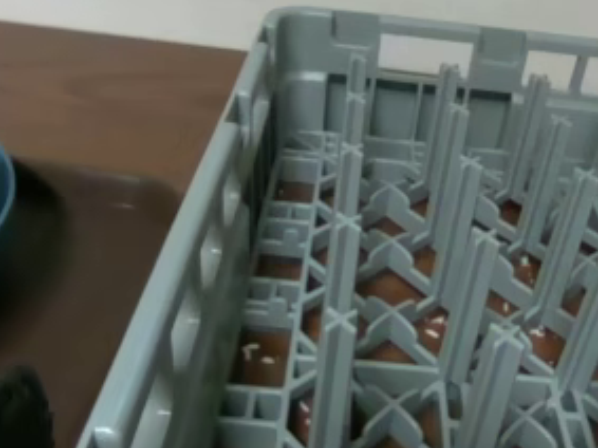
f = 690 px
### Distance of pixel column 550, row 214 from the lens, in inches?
16.3 inches from the camera.

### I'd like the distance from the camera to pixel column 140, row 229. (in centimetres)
Estimated at 39.5 centimetres.

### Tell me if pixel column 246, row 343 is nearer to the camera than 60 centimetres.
yes

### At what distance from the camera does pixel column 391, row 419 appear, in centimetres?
Pixel column 391, row 419 sits about 27.5 centimetres away.

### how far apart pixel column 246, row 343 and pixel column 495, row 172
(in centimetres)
Looks like 21.5 centimetres.

